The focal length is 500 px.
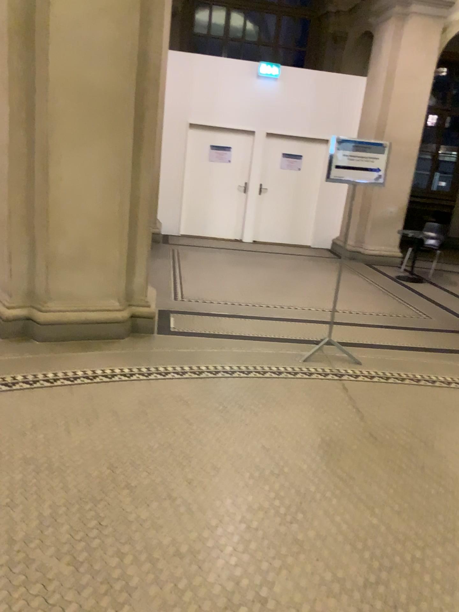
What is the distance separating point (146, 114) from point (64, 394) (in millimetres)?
2147

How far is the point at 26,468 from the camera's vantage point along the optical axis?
2367 mm

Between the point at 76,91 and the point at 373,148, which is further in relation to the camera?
the point at 373,148

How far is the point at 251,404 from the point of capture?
128 inches

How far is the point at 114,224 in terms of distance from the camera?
13.0ft

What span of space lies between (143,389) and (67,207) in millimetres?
1487

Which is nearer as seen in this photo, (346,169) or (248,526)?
(248,526)

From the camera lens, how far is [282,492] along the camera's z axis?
7.92 ft

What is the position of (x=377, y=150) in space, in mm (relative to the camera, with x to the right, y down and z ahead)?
(1133, -1129, 3834)

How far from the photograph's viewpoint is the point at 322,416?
320cm

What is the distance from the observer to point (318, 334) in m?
4.68

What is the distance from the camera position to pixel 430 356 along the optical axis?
4500mm

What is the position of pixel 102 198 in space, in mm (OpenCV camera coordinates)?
(-957, -767, 3840)

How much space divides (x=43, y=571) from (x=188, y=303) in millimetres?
3298

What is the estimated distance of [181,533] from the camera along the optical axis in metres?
2.08

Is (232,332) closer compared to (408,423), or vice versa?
(408,423)

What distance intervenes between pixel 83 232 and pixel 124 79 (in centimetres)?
115

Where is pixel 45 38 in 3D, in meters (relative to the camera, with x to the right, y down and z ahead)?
(-1.24, -1.77, 3.42)

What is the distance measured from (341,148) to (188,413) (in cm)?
228

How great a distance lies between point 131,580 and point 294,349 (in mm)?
2701

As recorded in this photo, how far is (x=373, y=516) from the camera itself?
233cm

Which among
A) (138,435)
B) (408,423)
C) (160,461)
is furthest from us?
(408,423)

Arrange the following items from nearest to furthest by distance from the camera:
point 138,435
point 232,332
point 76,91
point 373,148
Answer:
point 138,435 → point 76,91 → point 373,148 → point 232,332
